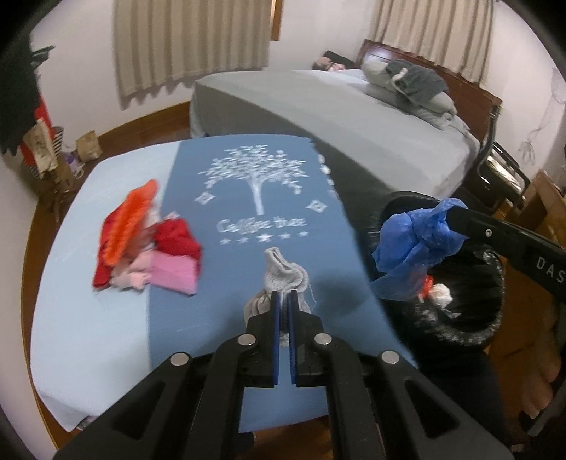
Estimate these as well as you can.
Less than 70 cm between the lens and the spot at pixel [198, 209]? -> yes
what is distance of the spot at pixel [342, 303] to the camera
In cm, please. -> 25.8 cm
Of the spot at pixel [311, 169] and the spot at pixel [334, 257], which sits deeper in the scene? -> the spot at pixel [311, 169]
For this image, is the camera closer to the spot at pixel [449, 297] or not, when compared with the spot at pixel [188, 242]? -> no
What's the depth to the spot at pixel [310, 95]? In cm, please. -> 97.0 cm
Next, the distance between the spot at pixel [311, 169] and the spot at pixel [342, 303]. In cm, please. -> 27.8 cm
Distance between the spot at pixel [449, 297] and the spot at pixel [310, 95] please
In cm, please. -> 111.4 cm
